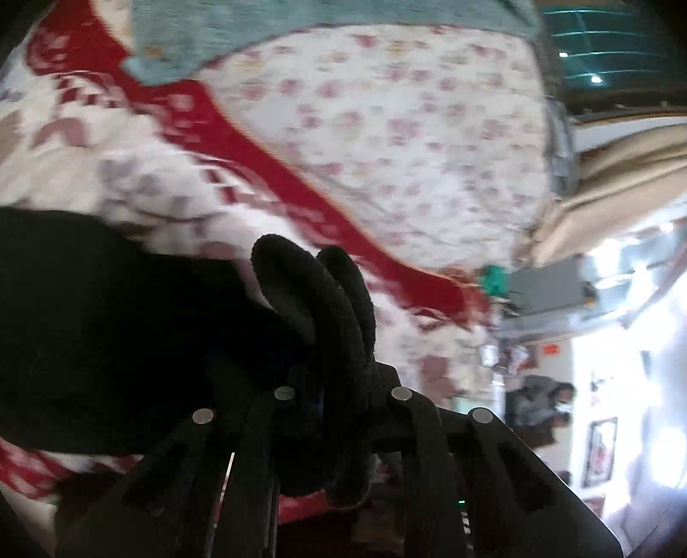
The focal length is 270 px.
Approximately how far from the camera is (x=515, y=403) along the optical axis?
197.9 cm

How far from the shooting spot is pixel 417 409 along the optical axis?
72 mm

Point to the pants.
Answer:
(309, 300)

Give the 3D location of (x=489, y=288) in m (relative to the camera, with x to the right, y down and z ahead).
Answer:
(0.490, 0.030, 0.797)

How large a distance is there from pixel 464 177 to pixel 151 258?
2.033ft

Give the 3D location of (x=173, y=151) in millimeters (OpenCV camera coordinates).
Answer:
(-176, -133, 212)

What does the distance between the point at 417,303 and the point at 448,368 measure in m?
0.181

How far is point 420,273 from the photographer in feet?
2.193

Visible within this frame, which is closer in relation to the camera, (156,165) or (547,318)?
(156,165)

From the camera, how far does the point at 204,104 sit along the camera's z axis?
0.843 ft

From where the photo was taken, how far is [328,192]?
45.2 centimetres

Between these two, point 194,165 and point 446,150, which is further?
point 446,150

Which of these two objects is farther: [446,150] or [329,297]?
[446,150]

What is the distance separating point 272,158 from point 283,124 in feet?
0.184

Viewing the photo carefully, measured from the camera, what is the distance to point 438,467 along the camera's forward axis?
48mm

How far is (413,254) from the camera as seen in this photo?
631mm

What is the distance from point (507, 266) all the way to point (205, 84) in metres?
0.996

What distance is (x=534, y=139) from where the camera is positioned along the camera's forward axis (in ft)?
1.489
